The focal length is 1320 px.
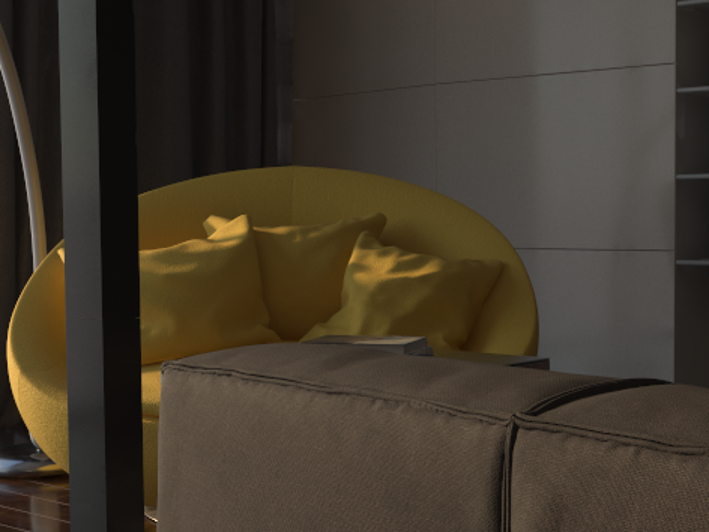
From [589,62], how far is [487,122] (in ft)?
1.78

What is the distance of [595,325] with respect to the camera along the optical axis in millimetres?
5138

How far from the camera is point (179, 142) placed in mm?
5844

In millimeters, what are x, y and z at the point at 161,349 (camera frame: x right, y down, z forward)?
(-536, 233, 3730)

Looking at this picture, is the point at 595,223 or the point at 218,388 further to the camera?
the point at 595,223

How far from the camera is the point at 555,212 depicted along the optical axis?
5250 mm

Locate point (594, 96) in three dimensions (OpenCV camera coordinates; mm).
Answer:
(935, -658, 5108)

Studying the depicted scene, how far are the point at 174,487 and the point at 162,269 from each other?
216cm

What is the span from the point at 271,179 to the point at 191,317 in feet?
2.62

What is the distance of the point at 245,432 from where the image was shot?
1.59 meters

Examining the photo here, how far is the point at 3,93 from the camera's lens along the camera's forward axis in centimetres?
508

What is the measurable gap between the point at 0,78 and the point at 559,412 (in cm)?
420

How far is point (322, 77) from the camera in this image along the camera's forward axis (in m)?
6.28

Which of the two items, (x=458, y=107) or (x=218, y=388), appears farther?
(x=458, y=107)

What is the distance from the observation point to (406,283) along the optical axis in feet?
12.4

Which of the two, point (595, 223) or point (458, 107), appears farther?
point (458, 107)

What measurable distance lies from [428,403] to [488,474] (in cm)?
13

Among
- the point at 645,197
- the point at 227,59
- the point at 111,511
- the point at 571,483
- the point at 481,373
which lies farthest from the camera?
the point at 227,59

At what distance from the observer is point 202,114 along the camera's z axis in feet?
19.9

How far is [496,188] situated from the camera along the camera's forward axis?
5.44 m

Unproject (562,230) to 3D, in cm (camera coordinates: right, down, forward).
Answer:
(83, -14, 523)

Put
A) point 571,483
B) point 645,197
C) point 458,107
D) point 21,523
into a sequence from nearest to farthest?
point 571,483 → point 21,523 → point 645,197 → point 458,107

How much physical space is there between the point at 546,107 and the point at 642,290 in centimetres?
85
